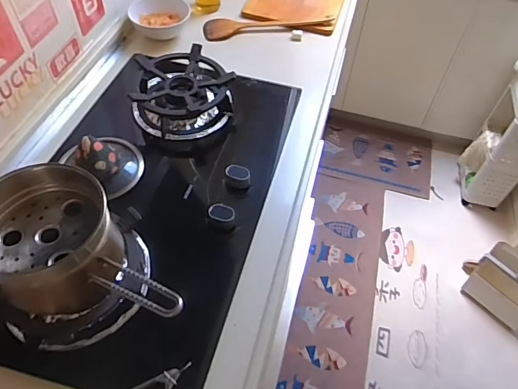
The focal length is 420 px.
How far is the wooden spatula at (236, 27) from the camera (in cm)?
118.1
